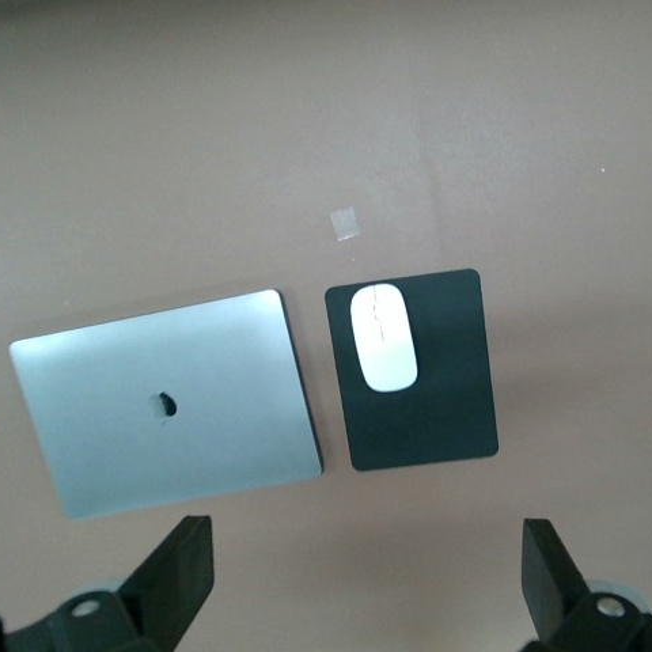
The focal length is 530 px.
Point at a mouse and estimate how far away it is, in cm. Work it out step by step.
Location: (378, 311)
Edges: (372, 286), (394, 391)
Size in the image = sqrt((394 - 372)**2 + (391 - 286)**2) = 107 px
Actual size ~ 11.2 cm
Depth = focal length * actual size / size in the image = 530 * 11.2 / 107 = 55.5 cm
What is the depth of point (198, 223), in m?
0.546
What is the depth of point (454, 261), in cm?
54.5
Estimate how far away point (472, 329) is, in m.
0.555
